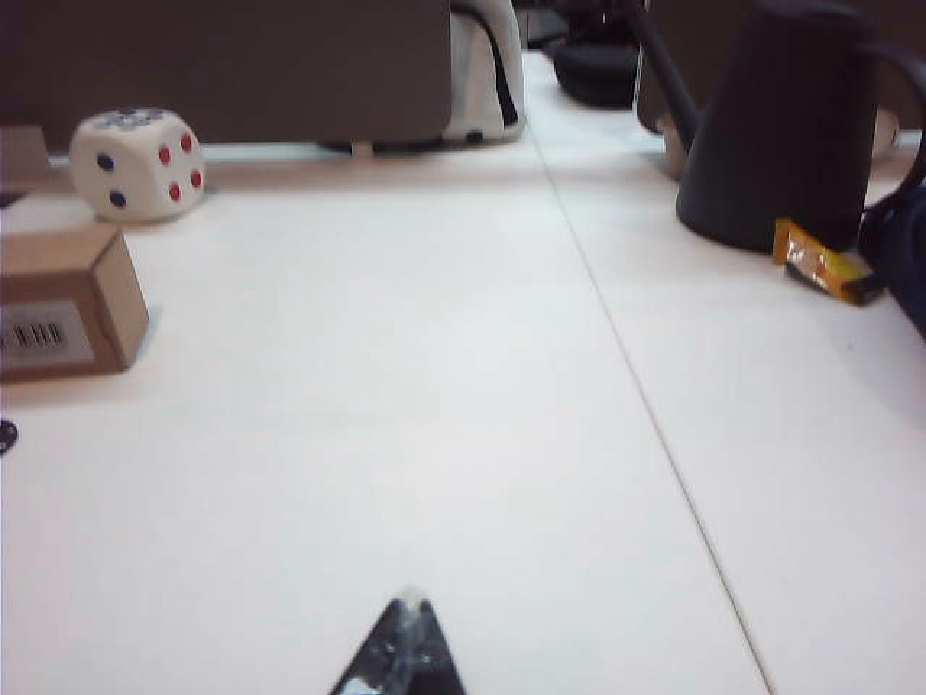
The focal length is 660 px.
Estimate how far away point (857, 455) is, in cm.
32.2
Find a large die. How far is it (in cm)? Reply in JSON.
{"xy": [138, 161], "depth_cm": 54.7}
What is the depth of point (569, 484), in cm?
30.7
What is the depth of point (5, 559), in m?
0.270
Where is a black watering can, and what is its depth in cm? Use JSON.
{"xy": [790, 123], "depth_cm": 48.0}
